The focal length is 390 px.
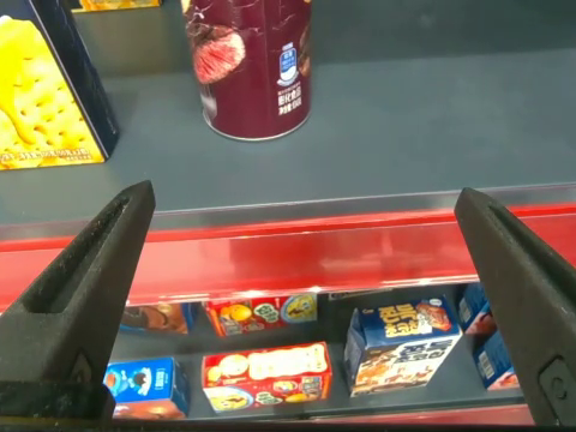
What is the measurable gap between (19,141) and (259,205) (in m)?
0.136

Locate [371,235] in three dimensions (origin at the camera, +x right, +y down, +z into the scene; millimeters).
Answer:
(43, 10, 205)

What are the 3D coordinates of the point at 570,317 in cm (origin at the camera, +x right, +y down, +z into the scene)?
(5.6, 2.0, 7.9)

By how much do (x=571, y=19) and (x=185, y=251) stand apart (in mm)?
340

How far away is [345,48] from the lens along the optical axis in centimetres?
28.8

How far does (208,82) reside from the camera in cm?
21.4

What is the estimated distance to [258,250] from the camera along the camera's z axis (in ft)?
0.674

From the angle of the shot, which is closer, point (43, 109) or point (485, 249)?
point (485, 249)

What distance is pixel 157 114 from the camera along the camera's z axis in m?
0.250

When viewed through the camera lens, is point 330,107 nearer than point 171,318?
Yes

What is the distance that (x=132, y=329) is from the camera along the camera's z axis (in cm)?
56.1

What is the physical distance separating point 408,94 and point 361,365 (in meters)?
0.311

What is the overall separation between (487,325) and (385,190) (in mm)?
454

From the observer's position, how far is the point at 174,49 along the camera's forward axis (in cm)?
29.9

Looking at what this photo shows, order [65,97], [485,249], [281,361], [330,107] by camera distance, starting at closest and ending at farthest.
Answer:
[485,249] → [65,97] → [330,107] → [281,361]

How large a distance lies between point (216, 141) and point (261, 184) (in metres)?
0.045

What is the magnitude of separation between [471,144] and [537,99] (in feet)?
0.217

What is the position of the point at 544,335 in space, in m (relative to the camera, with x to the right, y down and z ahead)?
(0.054, 0.025, 0.084)

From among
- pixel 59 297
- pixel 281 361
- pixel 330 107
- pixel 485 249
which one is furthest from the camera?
pixel 281 361

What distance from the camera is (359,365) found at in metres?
0.444

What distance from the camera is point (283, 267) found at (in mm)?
212

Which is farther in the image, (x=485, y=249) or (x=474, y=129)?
(x=474, y=129)

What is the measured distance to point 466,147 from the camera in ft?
0.736
